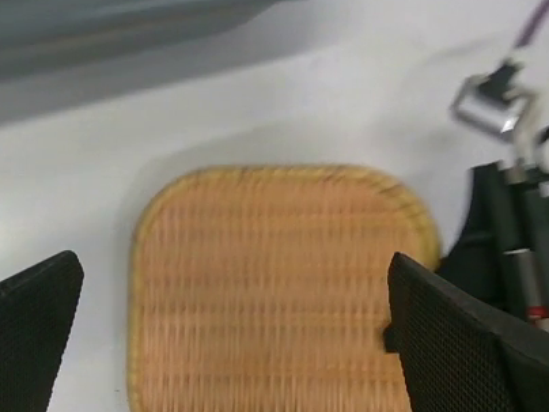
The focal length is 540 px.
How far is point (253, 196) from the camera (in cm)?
35.1
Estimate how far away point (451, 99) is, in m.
0.513
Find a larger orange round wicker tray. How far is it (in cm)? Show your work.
Location: (267, 384)
Edges: (131, 315), (380, 330)
Size in the image = √((380 − 131)² + (330 − 315)²) = 249 px
Physical size ≈ 15.8 cm
Depth = focal length × physical size / size in the image = 540 × 15.8 / 249 = 34.3 cm
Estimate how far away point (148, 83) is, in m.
0.383
